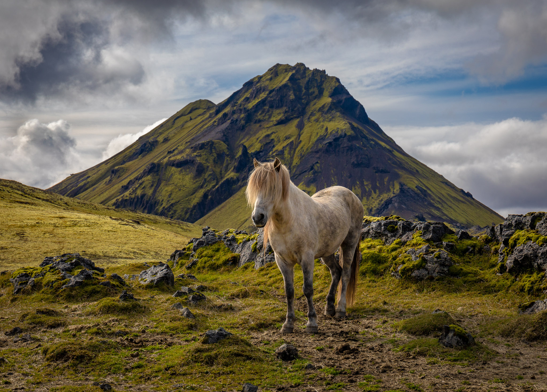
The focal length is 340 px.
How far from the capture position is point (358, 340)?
10195mm

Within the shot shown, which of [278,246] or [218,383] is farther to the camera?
[278,246]

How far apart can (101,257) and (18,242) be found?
13943 millimetres

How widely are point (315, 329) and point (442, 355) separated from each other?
12.6 feet

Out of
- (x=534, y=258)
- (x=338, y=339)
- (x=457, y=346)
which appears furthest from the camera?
(x=534, y=258)

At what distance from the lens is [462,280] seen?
14.6 m

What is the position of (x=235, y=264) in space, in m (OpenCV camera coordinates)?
(-2.99, 5.35, 26.17)

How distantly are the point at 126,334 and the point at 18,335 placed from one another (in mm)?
3511

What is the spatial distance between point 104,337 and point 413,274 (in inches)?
511

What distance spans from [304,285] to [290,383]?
3970 millimetres

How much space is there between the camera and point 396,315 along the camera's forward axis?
12.2 meters

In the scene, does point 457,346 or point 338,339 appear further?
point 338,339

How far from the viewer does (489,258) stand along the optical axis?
15.6 meters

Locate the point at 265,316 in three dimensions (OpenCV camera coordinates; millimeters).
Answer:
(-288, 4554, 12695)

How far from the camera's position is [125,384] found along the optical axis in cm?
765

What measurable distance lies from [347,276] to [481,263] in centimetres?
703

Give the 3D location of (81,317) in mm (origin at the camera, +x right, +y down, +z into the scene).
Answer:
(-7678, 4844, 13383)

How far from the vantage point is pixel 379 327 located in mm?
11227

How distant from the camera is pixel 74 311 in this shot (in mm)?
14242

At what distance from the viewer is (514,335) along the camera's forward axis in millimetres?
9328

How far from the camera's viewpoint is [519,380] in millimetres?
7082

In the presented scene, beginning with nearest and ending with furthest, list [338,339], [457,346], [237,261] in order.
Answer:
[457,346]
[338,339]
[237,261]

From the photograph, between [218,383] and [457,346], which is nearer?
[218,383]
